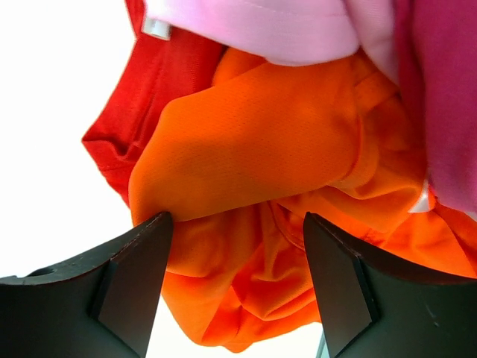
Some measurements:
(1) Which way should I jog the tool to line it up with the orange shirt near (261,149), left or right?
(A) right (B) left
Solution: A
